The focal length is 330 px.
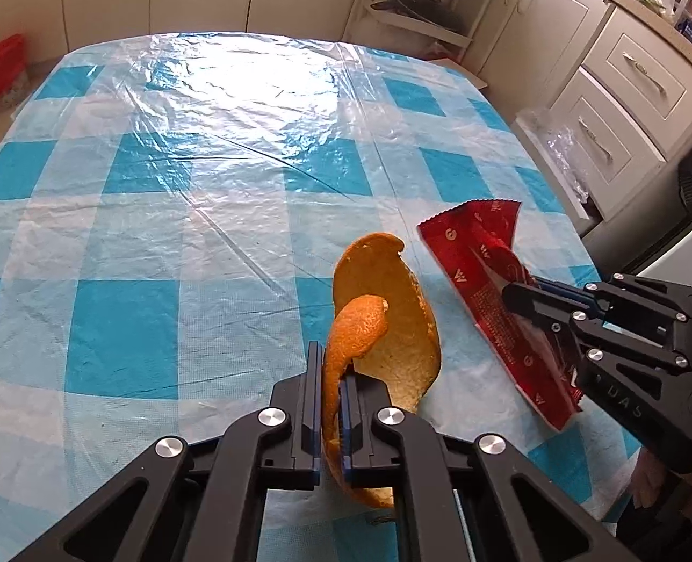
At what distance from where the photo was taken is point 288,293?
15.5cm

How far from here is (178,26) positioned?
82.0cm

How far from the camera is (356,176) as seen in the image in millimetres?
208

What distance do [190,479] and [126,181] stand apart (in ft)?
0.553

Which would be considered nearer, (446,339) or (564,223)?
(446,339)

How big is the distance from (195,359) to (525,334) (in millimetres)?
167

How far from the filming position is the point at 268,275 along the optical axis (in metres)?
0.157

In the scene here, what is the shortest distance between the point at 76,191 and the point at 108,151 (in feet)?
0.122

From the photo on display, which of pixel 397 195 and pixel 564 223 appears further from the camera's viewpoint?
pixel 564 223

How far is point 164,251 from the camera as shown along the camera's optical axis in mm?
146

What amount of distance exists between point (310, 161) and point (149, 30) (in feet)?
4.037

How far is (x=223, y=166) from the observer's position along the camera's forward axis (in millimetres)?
182

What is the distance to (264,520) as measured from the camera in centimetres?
10.3

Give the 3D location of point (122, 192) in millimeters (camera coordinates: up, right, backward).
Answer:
(50, -127, -153)

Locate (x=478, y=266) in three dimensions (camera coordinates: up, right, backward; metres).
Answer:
(0.007, 0.072, -0.170)

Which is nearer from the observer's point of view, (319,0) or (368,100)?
(368,100)

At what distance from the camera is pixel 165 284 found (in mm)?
139

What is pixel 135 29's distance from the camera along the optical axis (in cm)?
75.7

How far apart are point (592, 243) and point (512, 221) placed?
731 millimetres

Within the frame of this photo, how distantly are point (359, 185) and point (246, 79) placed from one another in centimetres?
14.2

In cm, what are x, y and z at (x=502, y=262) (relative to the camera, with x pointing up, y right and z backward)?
(0.9, 8.3, -16.2)

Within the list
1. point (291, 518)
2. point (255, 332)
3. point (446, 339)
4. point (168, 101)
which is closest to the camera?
point (291, 518)

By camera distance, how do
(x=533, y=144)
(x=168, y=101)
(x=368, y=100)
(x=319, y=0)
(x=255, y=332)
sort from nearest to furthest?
(x=255, y=332)
(x=168, y=101)
(x=368, y=100)
(x=533, y=144)
(x=319, y=0)
